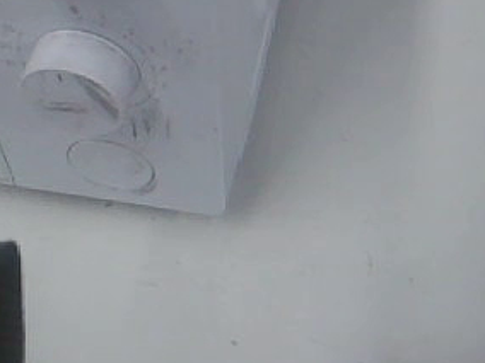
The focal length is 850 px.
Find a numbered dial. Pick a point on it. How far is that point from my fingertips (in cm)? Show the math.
Where the fingertips would meet: at (272, 302), depth: about 12.0 cm
Numbered dial: at (79, 75), depth: about 27.6 cm
Ahead = object depth - fingertip depth = 27.6 - 12.0 = 15.6 cm
Right of the fingertips: about -6.2 cm
Down from the fingertips: about -3.3 cm
Total distance = sqrt(ahead^2 + right^2 + down^2) = sqrt(15.6^2 + (-6.2)^2 + (-3.3)^2) = 17.1 cm
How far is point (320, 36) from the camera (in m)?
0.459
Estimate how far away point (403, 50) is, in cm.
45.4
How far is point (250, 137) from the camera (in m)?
0.416
